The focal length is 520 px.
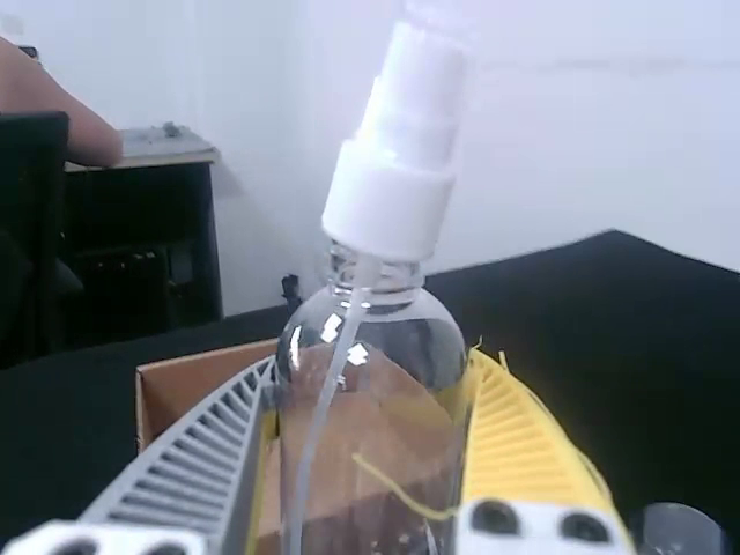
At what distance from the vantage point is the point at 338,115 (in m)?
1.368

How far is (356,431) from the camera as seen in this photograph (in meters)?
0.107

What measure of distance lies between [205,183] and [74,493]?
1.349 metres

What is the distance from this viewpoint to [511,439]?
0.097 metres

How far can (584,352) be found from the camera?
45.5 cm

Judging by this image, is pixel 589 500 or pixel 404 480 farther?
pixel 404 480

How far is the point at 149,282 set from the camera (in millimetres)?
1634

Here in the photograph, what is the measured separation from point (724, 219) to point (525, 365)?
0.351m

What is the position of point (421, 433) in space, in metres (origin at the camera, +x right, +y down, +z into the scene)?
(0.014, 0.034, 0.110)

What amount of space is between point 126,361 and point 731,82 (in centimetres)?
67.5

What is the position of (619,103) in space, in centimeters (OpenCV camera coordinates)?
(34.4, -21.9, 69.1)

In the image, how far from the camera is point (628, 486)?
0.315 meters

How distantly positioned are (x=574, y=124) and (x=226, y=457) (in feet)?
2.561

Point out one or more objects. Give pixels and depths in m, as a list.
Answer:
- capped bottle [387, 348]: 0.107 m

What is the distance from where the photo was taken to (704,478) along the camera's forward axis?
32.0cm

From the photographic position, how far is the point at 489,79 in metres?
0.884

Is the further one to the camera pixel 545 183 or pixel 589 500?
pixel 545 183

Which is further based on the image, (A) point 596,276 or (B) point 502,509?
(A) point 596,276
